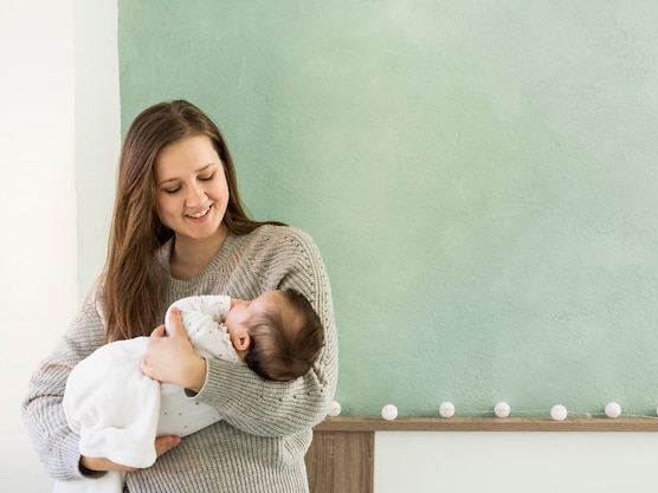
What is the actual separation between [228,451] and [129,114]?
3.10 ft

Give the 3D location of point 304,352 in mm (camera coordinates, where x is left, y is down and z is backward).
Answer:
(45, 198, -1637)

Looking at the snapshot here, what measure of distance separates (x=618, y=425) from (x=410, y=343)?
1.84ft

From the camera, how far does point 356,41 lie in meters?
2.22

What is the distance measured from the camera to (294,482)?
6.04ft

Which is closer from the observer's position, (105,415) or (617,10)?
(105,415)

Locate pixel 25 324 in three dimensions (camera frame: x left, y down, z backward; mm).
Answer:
(762, 196, -2200)

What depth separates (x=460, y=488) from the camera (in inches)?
88.8

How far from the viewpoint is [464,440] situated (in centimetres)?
226

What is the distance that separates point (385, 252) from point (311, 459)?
0.57 m

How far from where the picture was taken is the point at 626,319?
2247 mm

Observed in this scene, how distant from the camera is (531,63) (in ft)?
7.26

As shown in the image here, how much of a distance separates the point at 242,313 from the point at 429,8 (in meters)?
1.00

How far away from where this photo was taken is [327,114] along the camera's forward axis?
2236 millimetres

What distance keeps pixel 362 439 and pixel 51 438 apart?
82 cm

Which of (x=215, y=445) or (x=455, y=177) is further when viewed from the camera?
(x=455, y=177)

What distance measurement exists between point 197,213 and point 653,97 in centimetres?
119

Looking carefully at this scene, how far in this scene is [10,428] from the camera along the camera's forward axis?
86.9 inches

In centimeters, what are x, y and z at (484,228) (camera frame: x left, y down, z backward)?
(-39, -5, -223)

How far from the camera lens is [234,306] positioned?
171cm

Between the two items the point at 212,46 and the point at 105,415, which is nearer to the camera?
the point at 105,415
